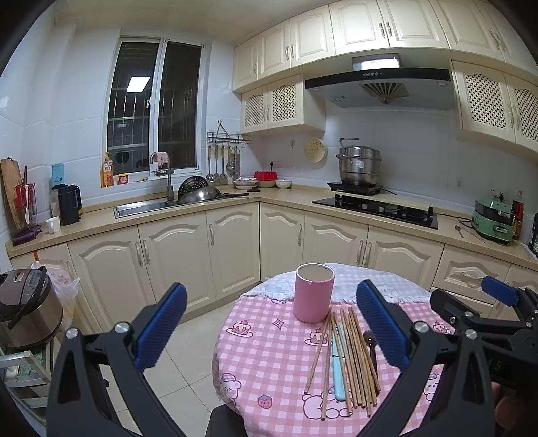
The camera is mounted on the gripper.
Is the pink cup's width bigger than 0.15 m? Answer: no
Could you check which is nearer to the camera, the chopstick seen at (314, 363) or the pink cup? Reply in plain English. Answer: Weighing the chopstick seen at (314, 363) against the pink cup for camera distance, the nearer is the chopstick.
